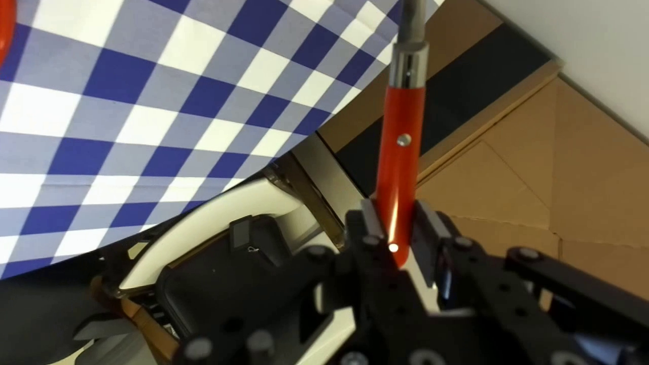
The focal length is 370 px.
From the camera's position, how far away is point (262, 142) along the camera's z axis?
44.9 centimetres

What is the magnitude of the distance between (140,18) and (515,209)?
0.846 metres

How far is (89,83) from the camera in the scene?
27.2 cm

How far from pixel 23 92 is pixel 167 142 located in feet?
0.403

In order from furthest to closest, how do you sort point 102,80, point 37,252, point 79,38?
point 37,252 > point 102,80 > point 79,38

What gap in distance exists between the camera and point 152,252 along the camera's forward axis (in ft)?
2.818

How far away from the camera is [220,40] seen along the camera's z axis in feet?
0.996

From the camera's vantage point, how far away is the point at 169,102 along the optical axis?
0.325 m

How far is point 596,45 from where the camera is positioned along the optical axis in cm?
73.4

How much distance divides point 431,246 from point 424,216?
0.059 feet

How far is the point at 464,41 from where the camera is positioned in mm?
921

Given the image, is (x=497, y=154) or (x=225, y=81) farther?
(x=497, y=154)

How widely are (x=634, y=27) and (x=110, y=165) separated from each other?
824mm

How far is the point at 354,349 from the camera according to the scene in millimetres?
86

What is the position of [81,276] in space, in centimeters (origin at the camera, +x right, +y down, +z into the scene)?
(-60.6, 23.2, 93.0)

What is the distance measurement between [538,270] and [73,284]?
1073 mm

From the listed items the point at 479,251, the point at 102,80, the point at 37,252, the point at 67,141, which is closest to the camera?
the point at 479,251

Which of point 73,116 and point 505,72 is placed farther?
point 505,72

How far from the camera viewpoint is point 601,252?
0.801 metres

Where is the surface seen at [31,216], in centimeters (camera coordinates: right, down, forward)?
(-26.9, 3.1, 34.3)

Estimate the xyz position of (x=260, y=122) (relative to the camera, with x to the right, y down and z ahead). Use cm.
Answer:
(-7.1, -6.8, 41.5)

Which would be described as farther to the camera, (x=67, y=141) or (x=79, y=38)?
(x=67, y=141)

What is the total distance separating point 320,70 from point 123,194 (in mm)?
245
